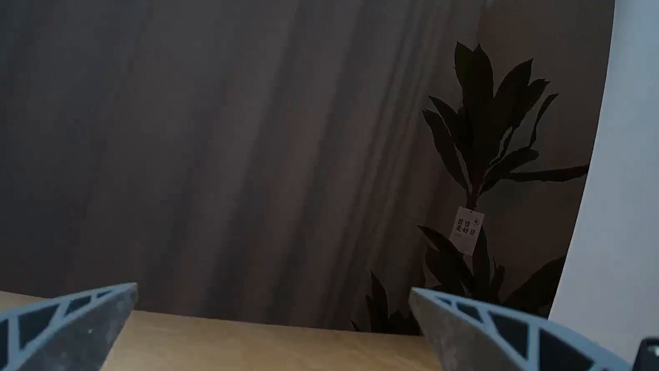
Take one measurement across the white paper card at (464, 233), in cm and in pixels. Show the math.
True span: about 12.4 cm
Edge pixels: (459, 251), (472, 210)
Apparent span = sqrt((472 - 459)^2 + (251 - 210)^2) = 43 px
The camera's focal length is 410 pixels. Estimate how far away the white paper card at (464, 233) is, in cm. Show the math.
Distance from the camera = focal length * true span / apparent span = 410 * 12.4 / 43 = 118.2 cm
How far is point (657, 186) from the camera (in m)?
0.583
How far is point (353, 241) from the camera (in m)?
1.285
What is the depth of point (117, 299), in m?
0.099
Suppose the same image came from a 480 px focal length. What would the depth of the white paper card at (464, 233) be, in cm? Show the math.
Distance from the camera = focal length * true span / apparent span = 480 * 12.4 / 43 = 138.4 cm
